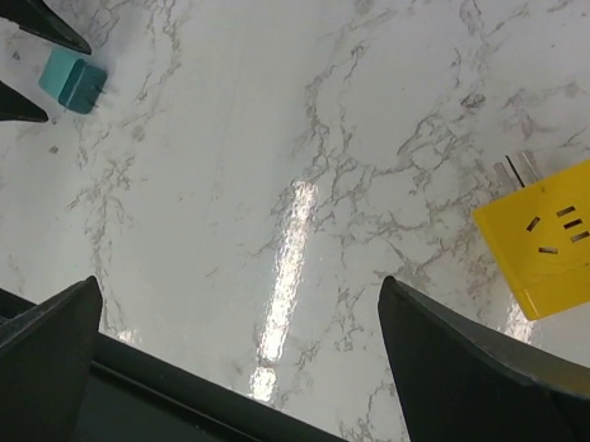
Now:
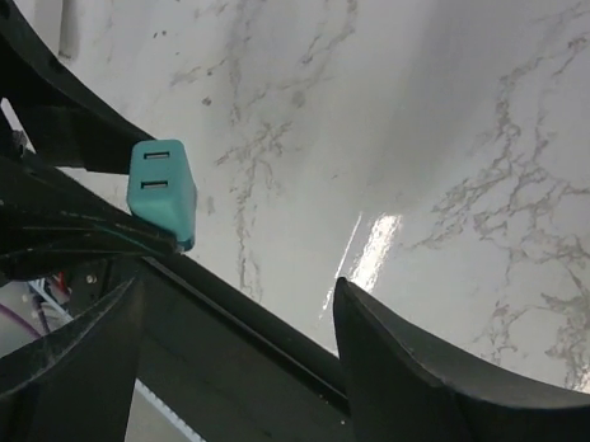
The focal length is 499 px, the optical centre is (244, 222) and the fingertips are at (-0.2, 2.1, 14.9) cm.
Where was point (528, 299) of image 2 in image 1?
[363, 278]
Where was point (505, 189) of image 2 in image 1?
[326, 182]
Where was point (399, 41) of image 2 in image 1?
[219, 68]
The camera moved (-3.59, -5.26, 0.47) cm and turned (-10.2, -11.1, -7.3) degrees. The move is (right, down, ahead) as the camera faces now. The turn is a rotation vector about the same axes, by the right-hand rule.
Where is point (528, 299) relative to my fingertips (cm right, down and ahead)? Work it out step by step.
Same point in image 1: (363, 278)
Lens distortion: small
Corrected for the turn = (363, 278) rotated by (10.2, 11.1, 7.3) degrees = (467, 212)
Disparity in y = 212 − 299 = -87 px
Pixels from centre = 212 − 222 = -10 px
Depth = (focal length × move down − pixels from centre × move ahead) / disparity = (499 × (-5.26) − (-10) × 0.47) / (-87) = (-2624.74 − (-4.7)) / (-87) = -2620.04 / (-87) = 30.1 cm
Right of the camera ≈ 17.3 cm
Down from the camera ≈ 4.7 cm
From the fingertips = (right, down, depth) − fingertips = (17.3, 4.7, 30.1) − (-0.2, 2.1, 14.9) = (17.5, 2.6, 15.2) cm
Between the fingers? no
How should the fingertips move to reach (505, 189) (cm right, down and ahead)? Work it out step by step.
Same point in image 1: (326, 182)
Lens distortion: small
Corrected for the turn = (326, 182) rotated by (10.2, 11.1, 7.3) degrees = (445, 104)
Disparity in y = 104 − 189 = -85 px
Pixels from centre = 104 − 222 = -118 px
Depth = (focal length × move down − pixels from centre × move ahead) / disparity = (499 × (-5.26) − (-118) × 0.47) / (-85) = (-2624.74 − (-55.46)) / (-85) = -2569.28 / (-85) = 30.2 cm
Right of the camera ≈ 16.0 cm
Down from the camera ≈ -2.0 cm
From the fingertips = (right, down, depth) − fingertips = (16.0, -2.0, 30.2) − (-0.2, 2.1, 14.9) = (16.2, -4.1, 15.3) cm
Between the fingers? no
